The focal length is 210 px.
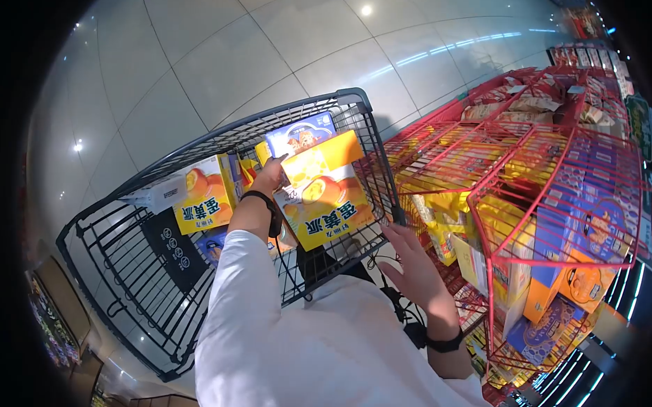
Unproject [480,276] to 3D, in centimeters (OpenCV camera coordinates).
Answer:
(28.3, 13.3, 30.3)

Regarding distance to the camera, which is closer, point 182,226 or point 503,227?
point 503,227

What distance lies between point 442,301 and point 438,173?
0.388m

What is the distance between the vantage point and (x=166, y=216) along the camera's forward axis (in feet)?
1.836

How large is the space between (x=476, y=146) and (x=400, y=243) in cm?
48.0

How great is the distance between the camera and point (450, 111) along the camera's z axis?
1.122 metres

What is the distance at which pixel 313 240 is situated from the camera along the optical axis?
642 mm

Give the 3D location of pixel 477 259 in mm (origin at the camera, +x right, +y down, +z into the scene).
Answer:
(258, 94, 289)

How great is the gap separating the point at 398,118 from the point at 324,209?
1.000 m

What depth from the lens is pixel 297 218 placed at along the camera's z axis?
0.615 metres

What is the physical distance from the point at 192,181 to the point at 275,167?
269mm

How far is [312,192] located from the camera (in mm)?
599

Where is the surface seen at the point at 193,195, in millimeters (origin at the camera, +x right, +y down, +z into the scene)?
(-416, -29, 578)

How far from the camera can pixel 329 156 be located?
0.475 meters

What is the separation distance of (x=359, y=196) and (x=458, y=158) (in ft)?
1.082

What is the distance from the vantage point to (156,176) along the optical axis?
480mm

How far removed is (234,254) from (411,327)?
347 mm

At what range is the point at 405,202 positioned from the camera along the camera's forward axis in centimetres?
97.5

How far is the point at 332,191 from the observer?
23.74 inches
